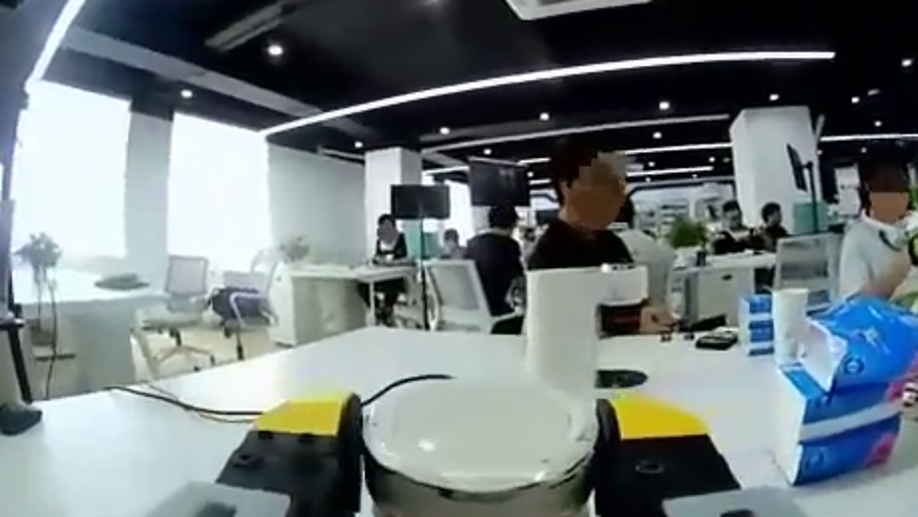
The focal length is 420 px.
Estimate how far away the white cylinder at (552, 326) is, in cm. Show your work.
True span ≈ 12.4 cm
Edge pixels: (524, 322), (598, 333)
Span in the image = √((598 - 524)² + (333 - 322)²) = 75 px
Depth = focal length × true span / span in the image = 420 × 12.4 / 75 = 69.4 cm
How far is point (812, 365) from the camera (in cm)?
29.8
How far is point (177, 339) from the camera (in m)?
2.83
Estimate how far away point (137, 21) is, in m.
2.69
